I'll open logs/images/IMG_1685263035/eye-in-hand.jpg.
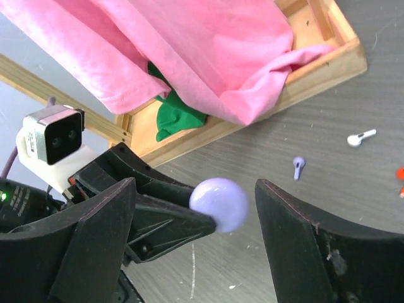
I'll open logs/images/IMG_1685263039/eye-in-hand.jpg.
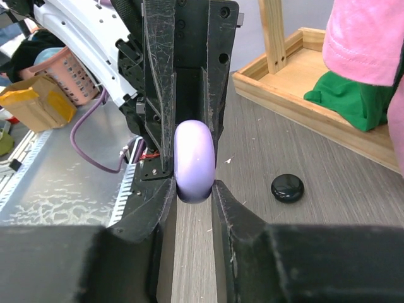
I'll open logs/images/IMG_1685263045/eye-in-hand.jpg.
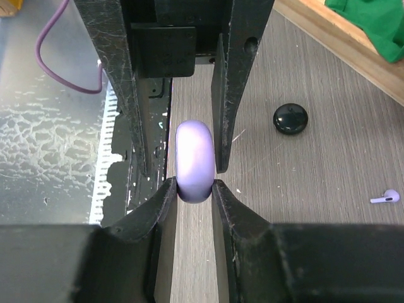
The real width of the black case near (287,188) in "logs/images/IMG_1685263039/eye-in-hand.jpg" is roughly 1.9 in.
